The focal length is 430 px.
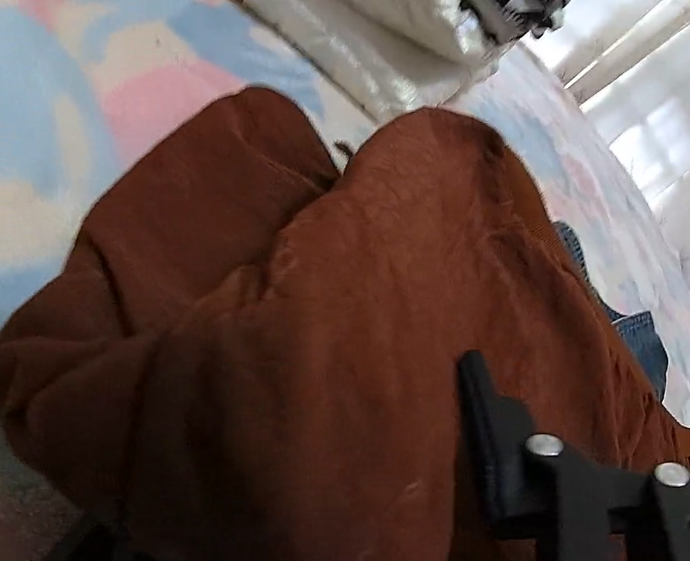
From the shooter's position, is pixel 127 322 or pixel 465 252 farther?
pixel 465 252

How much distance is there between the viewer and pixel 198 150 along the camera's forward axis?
0.364 feet

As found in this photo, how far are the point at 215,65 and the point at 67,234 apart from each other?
0.349ft

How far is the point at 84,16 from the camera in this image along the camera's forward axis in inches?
4.68

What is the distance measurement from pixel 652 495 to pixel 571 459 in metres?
0.019

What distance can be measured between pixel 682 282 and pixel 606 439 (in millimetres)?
981

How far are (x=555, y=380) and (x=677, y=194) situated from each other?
137.5cm

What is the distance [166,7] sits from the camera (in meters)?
0.156

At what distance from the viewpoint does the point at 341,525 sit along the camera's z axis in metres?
0.065

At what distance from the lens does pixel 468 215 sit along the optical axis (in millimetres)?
160

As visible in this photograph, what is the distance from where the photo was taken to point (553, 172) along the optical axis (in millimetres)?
431

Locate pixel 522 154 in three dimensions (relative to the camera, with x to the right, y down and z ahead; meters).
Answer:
(0.171, -0.122, 0.379)

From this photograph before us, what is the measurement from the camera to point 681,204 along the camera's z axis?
103.7 centimetres

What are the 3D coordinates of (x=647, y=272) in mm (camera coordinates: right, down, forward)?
(468, -6, 548)

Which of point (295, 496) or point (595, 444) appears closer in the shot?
point (295, 496)

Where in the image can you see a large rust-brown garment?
[332,340]

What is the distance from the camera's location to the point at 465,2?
0.194 metres

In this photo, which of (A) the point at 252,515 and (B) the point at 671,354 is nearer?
(A) the point at 252,515
